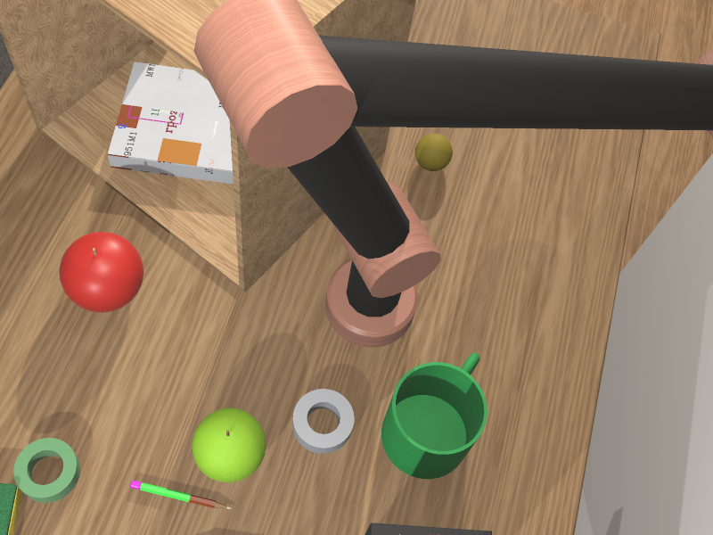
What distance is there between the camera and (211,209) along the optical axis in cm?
95.3

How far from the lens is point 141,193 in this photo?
3.131 ft

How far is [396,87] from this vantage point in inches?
21.22

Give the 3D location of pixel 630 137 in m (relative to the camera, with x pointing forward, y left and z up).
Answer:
(1.062, -0.331, 0.157)

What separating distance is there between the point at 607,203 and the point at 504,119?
45.1 centimetres

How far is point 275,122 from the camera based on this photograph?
491 millimetres

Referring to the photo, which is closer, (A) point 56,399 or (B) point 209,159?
(A) point 56,399

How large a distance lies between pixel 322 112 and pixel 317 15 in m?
0.199

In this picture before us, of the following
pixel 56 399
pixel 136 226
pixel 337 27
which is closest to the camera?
pixel 337 27

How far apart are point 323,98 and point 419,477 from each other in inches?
18.25

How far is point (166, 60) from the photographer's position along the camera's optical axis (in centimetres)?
104.3

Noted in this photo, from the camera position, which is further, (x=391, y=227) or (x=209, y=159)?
(x=209, y=159)

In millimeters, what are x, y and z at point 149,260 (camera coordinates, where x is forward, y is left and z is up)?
(925, 218, 7)

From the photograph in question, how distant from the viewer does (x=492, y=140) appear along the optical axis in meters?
1.041

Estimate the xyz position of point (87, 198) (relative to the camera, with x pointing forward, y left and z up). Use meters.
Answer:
(0.954, 0.292, 0.075)

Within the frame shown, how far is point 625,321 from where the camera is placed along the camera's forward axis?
1.526 m

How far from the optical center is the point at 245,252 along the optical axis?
2.778 ft

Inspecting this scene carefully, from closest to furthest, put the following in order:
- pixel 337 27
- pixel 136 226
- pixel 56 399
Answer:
pixel 337 27 → pixel 56 399 → pixel 136 226

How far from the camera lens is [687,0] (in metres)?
2.277

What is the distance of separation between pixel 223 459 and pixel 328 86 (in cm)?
41.0

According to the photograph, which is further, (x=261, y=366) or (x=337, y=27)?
(x=261, y=366)

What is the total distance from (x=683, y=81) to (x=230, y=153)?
0.479 m

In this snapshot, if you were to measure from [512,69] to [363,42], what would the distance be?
11.3cm
